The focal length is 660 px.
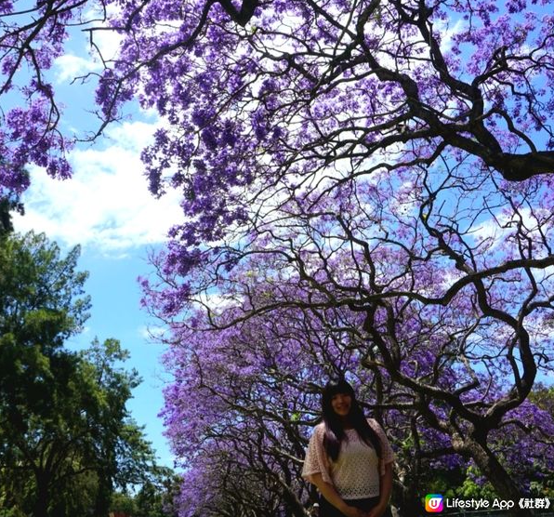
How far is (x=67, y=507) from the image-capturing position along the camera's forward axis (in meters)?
26.2

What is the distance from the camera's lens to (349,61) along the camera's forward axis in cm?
729

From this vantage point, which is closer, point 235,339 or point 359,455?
point 359,455

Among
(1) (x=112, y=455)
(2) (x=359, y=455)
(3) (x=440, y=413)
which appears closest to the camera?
(2) (x=359, y=455)

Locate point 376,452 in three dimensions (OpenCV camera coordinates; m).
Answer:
(0.57, 1.11, 3.78)

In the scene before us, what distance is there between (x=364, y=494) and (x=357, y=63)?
5.04m

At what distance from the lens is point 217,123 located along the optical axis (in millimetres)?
8693

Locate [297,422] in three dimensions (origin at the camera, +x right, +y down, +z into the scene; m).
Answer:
(0.39, 3.05, 12.30)

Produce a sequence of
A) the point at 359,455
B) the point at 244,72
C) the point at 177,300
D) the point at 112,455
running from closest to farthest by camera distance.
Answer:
the point at 359,455, the point at 244,72, the point at 177,300, the point at 112,455

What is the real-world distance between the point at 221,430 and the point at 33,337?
703 centimetres

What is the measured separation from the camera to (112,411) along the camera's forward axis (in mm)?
23601

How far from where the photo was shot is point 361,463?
371cm

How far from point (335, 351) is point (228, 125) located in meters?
7.20

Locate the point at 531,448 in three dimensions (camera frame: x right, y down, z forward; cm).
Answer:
(532, 398, 1384)

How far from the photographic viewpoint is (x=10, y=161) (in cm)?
828

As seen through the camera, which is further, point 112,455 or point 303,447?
point 112,455

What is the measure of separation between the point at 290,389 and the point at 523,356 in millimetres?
8513

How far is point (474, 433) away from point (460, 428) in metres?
1.54

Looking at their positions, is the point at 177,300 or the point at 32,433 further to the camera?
the point at 32,433

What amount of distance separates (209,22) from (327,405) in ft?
19.4

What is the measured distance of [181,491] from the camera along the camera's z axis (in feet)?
85.2

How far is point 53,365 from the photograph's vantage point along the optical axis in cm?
2055

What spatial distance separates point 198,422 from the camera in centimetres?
1679
